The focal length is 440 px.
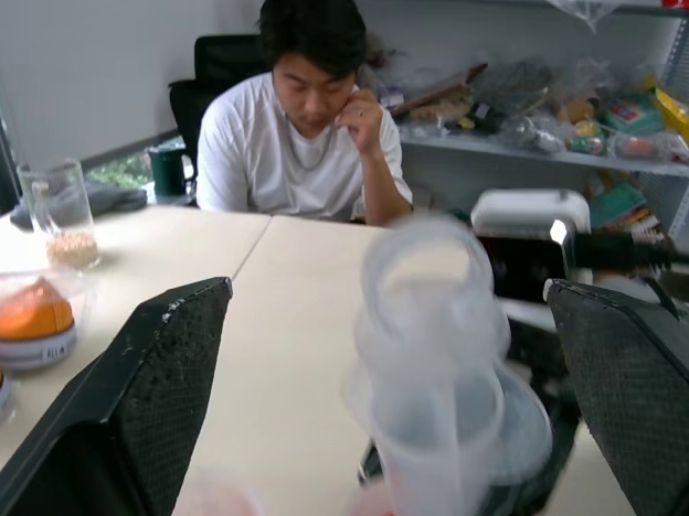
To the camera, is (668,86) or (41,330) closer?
(41,330)

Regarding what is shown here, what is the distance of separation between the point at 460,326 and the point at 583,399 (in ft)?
0.110

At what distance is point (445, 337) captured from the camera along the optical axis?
113mm

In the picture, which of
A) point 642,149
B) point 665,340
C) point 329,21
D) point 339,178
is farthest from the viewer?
point 642,149

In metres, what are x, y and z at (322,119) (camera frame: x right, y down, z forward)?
(-0.043, -0.278, 0.876)

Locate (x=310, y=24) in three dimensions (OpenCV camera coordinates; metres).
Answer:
(-0.061, -0.422, 0.784)

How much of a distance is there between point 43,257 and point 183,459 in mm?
592

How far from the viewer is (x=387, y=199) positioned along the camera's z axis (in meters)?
0.909

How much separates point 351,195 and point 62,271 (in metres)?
0.732

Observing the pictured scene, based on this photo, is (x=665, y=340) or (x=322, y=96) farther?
(x=322, y=96)

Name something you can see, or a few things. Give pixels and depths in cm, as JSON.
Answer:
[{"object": "seated person", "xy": [308, 125], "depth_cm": 90.3}, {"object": "syringe", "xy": [430, 358], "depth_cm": 11.5}]

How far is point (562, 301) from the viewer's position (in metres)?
0.092

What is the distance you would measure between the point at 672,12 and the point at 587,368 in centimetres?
156.0

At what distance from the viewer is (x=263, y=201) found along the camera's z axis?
1.019 m

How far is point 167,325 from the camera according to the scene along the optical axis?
70 mm

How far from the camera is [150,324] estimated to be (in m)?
0.070

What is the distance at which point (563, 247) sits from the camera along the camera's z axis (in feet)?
0.558

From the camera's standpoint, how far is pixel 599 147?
4.630ft
